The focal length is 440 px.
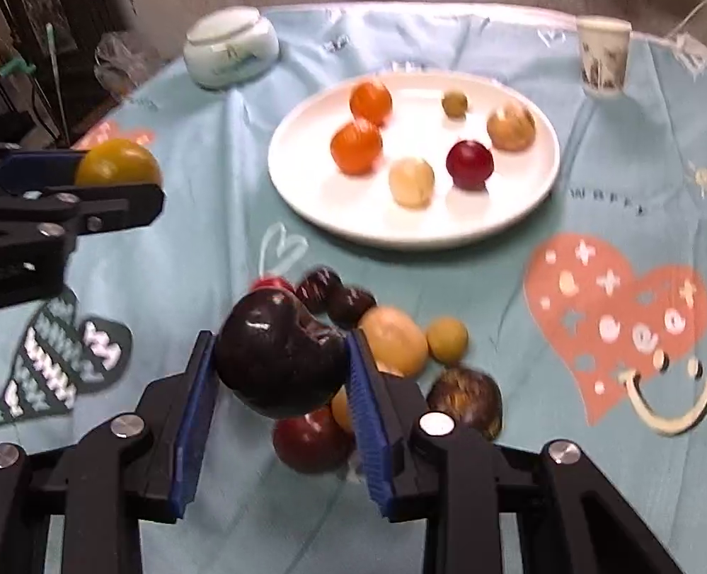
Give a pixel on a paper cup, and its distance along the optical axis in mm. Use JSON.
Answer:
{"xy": [603, 56], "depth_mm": 368}

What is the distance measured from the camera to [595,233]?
29.9cm

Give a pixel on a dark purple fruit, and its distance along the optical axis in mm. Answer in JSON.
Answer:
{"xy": [276, 362], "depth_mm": 103}

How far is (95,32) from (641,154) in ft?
5.728

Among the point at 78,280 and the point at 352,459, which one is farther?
the point at 78,280

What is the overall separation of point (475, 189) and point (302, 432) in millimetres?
234

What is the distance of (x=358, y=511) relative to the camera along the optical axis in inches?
8.54

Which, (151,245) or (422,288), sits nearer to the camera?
(422,288)

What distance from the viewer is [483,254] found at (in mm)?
305

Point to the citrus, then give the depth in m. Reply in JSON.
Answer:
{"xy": [117, 164], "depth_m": 0.148}

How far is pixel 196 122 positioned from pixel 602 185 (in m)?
0.450

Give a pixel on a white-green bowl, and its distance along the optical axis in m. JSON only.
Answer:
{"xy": [231, 49], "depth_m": 0.481}

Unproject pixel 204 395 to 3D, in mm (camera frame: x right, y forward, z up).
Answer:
(-34, 95, -26)

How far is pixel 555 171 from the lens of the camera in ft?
0.984

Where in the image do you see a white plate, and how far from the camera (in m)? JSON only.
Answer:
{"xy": [524, 203], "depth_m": 0.285}

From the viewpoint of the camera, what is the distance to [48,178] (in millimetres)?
147

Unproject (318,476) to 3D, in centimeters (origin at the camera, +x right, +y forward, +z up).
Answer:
(-1.7, 23.1, -10.8)

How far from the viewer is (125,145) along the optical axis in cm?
15.3

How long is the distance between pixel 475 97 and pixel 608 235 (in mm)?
200

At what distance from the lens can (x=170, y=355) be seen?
28.8 centimetres

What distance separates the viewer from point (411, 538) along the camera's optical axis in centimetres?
20.4

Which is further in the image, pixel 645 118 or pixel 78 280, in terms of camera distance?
pixel 645 118
